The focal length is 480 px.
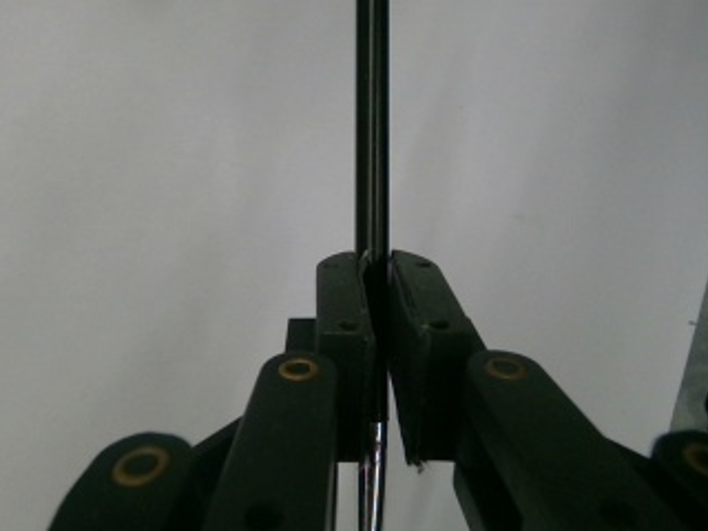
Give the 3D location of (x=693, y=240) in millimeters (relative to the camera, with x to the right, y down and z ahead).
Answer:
(131, -10, 193)

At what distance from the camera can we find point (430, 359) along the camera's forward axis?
7.0 centimetres

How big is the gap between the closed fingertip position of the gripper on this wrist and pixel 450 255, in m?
0.083

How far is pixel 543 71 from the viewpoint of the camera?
0.209 meters

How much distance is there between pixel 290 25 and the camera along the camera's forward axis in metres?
0.212

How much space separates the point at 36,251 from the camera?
0.183 m

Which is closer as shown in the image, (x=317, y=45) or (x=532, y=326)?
(x=532, y=326)

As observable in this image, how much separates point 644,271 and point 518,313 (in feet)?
0.170

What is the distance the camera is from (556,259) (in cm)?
18.9

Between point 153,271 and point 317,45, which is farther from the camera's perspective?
point 317,45

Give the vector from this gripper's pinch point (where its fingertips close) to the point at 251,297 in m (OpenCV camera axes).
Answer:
(-0.042, 0.005, 0.068)

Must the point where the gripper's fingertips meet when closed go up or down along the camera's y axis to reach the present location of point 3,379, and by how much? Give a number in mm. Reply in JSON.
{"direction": "down", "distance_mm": 35}

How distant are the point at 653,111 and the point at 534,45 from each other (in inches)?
2.22

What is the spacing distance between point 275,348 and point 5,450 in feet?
0.341

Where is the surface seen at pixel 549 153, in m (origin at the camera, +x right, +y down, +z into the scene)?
(0.079, -0.045, 0.200)

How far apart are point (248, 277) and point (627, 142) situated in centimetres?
16.3

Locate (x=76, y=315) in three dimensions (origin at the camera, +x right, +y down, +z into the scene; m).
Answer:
(-0.107, 0.019, 0.177)

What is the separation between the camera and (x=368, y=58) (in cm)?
9.2

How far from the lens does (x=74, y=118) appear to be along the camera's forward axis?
0.198 metres

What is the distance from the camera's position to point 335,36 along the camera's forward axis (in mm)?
211

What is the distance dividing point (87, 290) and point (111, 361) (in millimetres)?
30

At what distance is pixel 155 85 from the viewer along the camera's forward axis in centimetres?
20.3

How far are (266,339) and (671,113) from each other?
7.45 inches

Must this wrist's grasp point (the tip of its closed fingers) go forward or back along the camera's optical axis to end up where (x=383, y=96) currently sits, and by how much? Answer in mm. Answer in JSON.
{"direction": "back", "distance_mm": 21}
